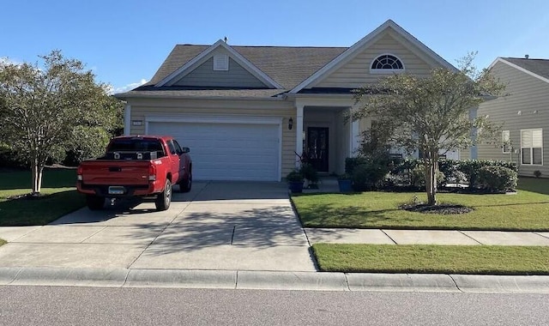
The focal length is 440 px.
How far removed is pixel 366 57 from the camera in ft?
54.6

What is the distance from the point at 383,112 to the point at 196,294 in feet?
23.8

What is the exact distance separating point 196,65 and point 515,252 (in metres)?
14.3

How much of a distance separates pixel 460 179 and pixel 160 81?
39.2ft

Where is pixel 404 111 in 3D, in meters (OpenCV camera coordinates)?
(3.14, -1.23, 10.62)

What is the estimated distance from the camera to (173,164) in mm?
11609

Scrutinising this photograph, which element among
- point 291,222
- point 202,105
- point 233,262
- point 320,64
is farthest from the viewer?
point 320,64

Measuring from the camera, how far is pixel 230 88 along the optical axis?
707 inches

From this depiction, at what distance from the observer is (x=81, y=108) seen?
11.5m

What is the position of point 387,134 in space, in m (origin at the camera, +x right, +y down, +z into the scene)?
(2.81, -0.72, 10.95)

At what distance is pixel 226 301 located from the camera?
504 cm

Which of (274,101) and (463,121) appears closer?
(463,121)

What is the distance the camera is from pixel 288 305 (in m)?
4.93

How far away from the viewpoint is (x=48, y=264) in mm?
6238

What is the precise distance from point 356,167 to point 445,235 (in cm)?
622

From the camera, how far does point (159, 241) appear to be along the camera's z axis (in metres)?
7.64

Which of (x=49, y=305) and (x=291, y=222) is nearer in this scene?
(x=49, y=305)

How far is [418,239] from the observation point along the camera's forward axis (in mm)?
7926

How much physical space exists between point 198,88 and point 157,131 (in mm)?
2385

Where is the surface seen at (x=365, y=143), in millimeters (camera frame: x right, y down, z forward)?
(2516, -532, 12094)

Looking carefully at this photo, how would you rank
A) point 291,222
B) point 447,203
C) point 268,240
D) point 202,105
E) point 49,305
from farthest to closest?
point 202,105
point 447,203
point 291,222
point 268,240
point 49,305

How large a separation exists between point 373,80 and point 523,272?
1156 centimetres

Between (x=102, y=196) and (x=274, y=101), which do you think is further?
(x=274, y=101)
